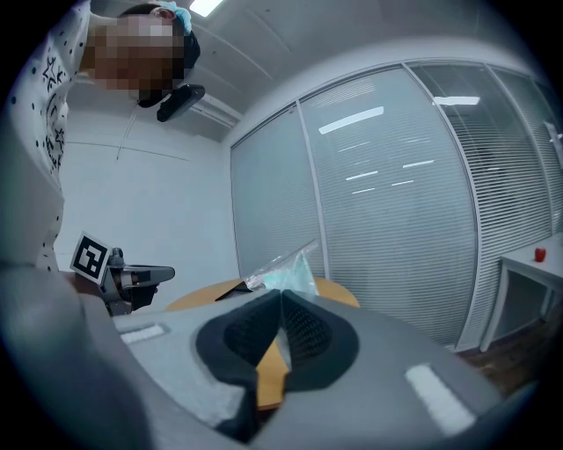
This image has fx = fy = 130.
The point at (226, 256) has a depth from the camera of 1.641 metres.
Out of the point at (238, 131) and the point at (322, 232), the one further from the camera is the point at (238, 131).
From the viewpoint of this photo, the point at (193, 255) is 1.339 metres away.
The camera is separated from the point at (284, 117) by 1.179 metres.
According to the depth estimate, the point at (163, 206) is 1.155 metres from the camera.
